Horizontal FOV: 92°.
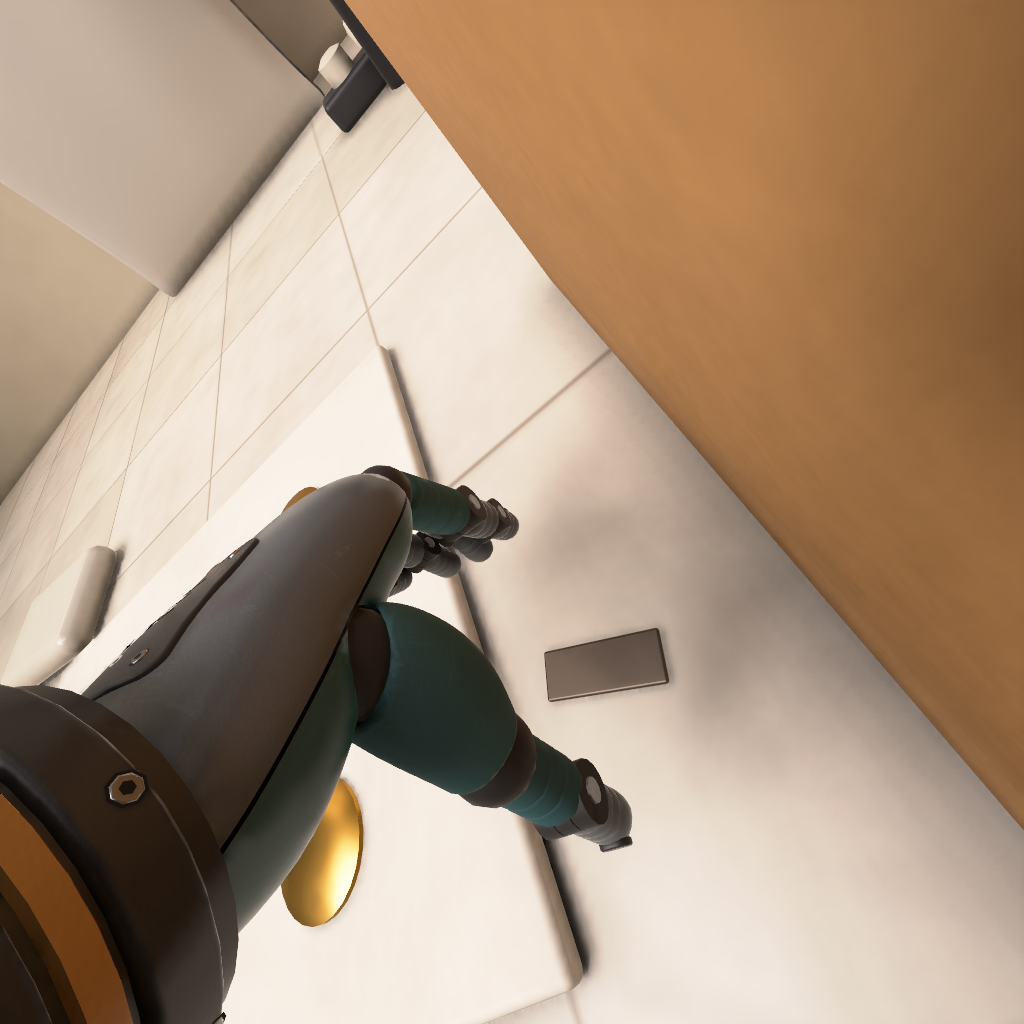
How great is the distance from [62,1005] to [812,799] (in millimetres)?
196

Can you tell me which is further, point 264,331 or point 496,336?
point 264,331

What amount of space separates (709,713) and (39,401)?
7.168ft

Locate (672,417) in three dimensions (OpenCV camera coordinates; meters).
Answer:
(0.074, -0.044, 0.228)

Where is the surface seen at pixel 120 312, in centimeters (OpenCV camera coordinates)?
(-118.6, -60.4, 149.8)

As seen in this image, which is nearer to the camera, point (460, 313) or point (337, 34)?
point (460, 313)

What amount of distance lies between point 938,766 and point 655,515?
133mm

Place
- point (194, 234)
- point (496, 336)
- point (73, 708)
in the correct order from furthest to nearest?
point (194, 234) > point (496, 336) > point (73, 708)

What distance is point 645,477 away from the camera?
25.4cm

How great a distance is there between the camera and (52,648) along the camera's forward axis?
633mm

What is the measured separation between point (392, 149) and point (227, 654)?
818mm

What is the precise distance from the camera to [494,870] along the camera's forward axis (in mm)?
209

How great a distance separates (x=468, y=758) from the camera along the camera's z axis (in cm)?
10.3

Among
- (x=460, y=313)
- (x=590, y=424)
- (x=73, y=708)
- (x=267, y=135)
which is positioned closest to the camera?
(x=73, y=708)

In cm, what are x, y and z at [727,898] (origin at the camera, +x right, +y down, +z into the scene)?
(7.5, 13.4, 17.2)

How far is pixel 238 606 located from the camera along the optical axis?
0.084m

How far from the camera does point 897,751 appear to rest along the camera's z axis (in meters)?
0.160

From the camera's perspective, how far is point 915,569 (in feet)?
0.174

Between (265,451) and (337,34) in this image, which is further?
(337,34)

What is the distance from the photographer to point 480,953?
200 mm

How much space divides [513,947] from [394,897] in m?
0.069

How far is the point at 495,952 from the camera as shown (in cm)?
19.7

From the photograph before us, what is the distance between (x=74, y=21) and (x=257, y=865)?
1350 millimetres
